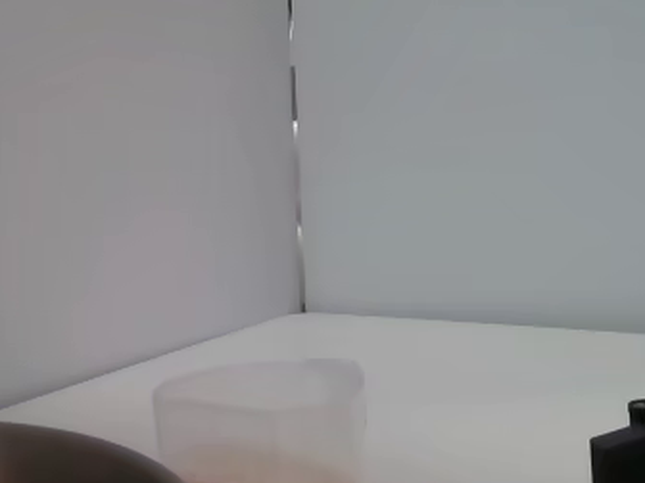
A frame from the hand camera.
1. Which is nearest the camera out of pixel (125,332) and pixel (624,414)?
Pixel (624,414) is closer to the camera.
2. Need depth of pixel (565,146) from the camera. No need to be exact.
Maybe 80cm.
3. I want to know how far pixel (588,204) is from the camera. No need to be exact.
Approximately 80cm.
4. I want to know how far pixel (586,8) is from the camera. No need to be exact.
Approximately 78cm.
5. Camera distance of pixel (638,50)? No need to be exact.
Its depth is about 77cm.
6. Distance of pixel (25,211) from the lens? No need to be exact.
About 69cm.
